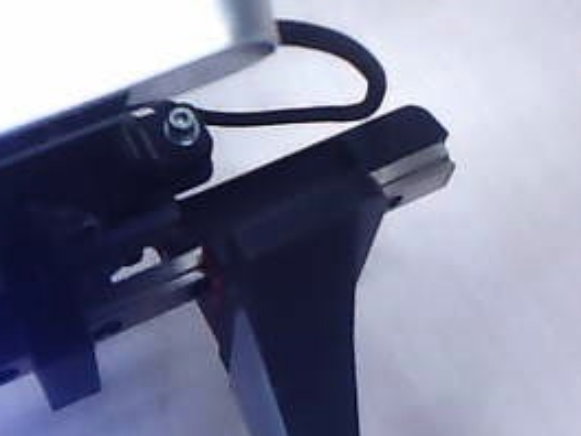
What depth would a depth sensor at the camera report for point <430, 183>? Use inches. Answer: 7
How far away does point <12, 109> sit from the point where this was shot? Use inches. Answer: 4
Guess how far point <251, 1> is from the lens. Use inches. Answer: 4
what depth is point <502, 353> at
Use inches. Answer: 9
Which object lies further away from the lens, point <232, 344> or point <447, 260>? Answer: point <447, 260>
